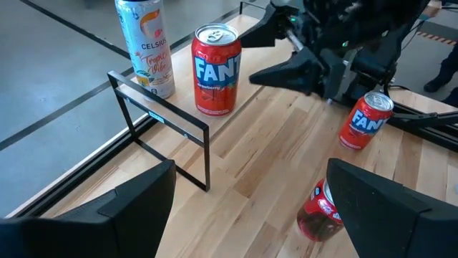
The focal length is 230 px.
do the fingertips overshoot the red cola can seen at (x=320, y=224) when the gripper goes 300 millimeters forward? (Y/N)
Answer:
Y
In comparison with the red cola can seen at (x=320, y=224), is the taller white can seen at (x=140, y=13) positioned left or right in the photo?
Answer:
left
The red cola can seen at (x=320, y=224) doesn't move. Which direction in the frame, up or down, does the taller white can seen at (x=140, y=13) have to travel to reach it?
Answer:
down
